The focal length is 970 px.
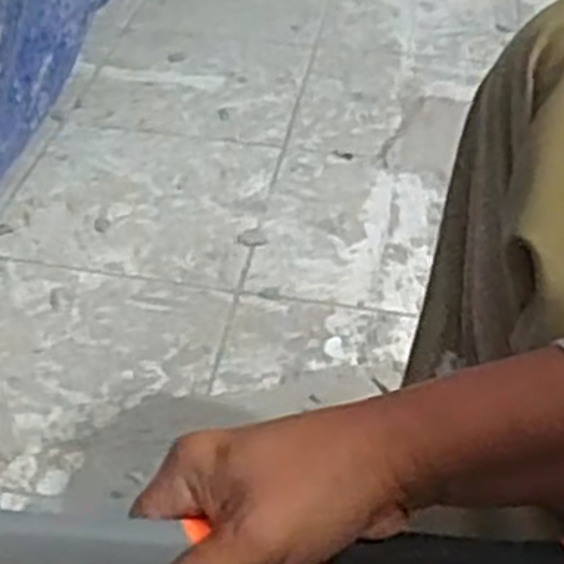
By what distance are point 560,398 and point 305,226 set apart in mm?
743

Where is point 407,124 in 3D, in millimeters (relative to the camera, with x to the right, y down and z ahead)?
(168, -214, 1338)

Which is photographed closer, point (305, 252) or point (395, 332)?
point (395, 332)

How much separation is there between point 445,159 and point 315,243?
10.37 inches

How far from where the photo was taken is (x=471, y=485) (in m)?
0.402

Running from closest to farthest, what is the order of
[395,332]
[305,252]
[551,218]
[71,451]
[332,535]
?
[332,535], [551,218], [71,451], [395,332], [305,252]

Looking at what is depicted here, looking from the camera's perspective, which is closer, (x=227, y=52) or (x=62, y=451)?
(x=62, y=451)

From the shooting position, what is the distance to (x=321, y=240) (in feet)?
3.654

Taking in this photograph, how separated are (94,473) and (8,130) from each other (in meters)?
0.394

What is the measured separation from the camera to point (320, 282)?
105.1cm

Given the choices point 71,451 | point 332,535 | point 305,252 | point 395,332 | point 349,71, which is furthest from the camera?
point 349,71

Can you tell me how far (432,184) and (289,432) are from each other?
0.855 meters

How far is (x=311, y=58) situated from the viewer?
1.470 m

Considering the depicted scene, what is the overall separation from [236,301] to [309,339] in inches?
3.69

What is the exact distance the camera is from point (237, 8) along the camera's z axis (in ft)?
5.338

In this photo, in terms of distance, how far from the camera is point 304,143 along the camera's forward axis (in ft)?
4.190

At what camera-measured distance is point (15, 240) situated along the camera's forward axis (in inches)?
42.46

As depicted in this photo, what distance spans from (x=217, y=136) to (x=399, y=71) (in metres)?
0.334

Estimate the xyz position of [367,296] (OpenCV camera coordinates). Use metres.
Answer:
(0.089, 0.015, 1.037)

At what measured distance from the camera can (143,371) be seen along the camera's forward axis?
92.3 centimetres

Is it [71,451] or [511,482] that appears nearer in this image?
[511,482]

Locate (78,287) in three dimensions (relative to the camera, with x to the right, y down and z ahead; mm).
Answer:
(-217, 6, 1015)

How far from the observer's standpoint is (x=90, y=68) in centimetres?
143.4
